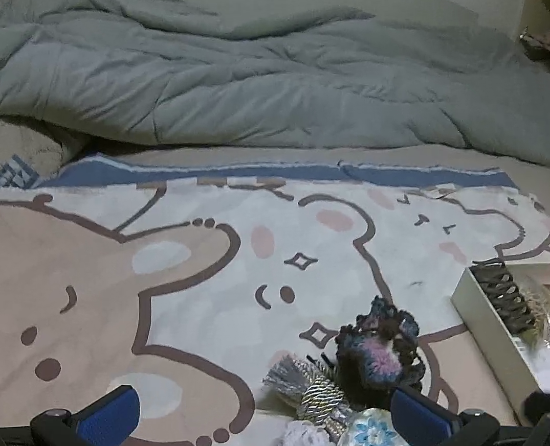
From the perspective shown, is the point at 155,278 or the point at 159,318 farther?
the point at 155,278

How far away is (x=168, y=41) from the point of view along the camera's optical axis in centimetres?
73.5

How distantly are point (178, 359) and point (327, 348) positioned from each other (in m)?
0.131

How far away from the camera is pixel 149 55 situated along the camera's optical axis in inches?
25.97

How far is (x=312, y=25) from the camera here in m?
0.970

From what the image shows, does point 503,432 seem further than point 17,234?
No

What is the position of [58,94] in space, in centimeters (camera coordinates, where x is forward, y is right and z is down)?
(50.6, -33.0, -21.9)

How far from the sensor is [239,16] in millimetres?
941

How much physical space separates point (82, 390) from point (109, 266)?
15.2cm

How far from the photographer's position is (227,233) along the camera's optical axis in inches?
17.28

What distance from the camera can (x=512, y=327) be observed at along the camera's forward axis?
1.061ft

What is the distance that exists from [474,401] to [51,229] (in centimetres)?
49.3

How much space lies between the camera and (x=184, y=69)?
65.1 cm

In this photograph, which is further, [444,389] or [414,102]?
[414,102]

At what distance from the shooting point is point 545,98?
3.167 ft

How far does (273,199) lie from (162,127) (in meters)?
0.262

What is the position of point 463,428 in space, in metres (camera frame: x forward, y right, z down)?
(0.077, 0.049, 0.049)

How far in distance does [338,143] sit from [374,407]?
569 millimetres

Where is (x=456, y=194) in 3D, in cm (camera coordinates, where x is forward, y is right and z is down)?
(60.1, 30.7, -5.9)

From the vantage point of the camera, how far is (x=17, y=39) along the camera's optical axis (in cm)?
46.2

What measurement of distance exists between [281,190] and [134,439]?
0.366m

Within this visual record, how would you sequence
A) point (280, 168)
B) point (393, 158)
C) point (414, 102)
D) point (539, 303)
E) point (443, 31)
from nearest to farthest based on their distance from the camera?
point (539, 303)
point (280, 168)
point (393, 158)
point (414, 102)
point (443, 31)

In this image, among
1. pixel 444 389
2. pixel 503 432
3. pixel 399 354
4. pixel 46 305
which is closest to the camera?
pixel 503 432
